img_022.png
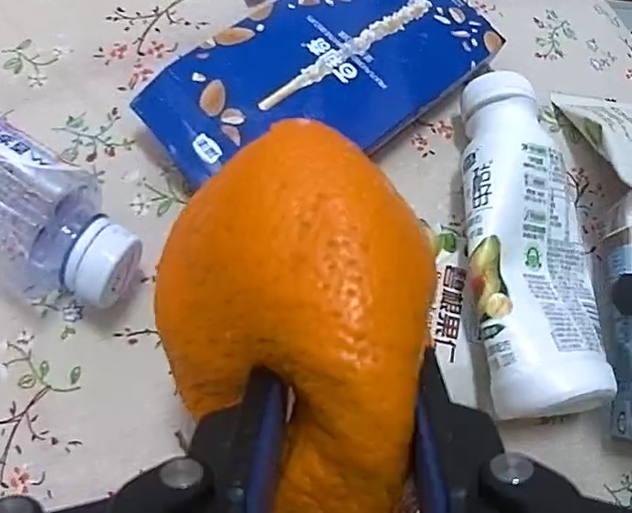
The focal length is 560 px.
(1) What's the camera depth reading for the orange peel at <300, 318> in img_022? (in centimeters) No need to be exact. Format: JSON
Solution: {"result_cm": 10}
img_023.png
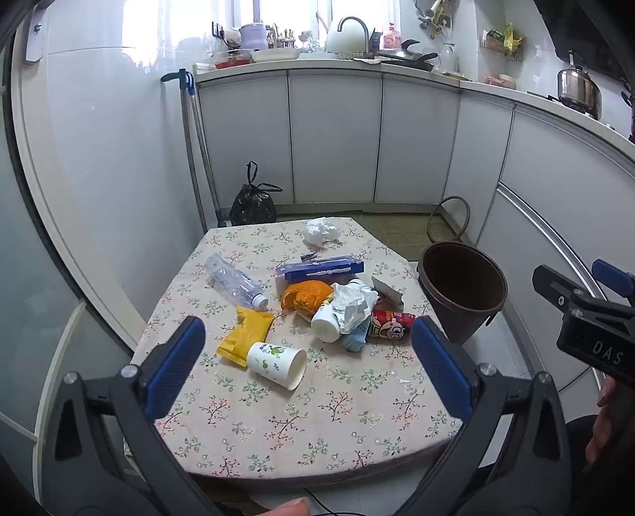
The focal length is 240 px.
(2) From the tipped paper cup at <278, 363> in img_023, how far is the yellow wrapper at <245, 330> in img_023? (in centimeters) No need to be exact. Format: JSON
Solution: {"result_cm": 10}
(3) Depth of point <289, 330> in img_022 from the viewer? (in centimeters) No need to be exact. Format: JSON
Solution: {"result_cm": 10}
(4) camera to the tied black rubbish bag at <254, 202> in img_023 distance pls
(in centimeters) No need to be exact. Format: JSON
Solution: {"result_cm": 98}
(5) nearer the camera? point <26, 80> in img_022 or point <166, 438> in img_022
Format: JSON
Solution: {"result": "point <166, 438> in img_022"}
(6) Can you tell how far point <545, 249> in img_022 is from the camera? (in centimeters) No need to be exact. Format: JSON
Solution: {"result_cm": 22}
